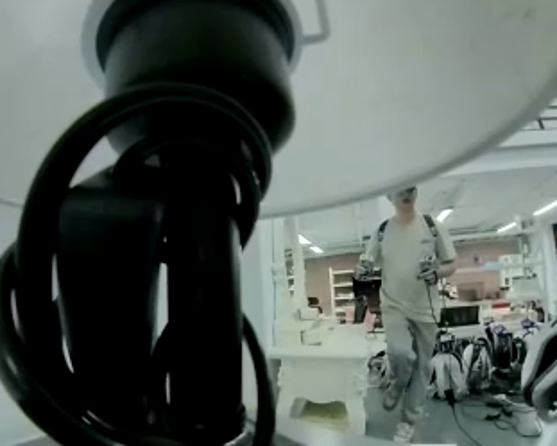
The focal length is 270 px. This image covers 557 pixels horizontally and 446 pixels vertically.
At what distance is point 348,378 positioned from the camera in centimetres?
105.8

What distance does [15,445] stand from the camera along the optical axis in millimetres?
167

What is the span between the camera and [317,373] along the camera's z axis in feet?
3.62

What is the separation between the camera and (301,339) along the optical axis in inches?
51.02
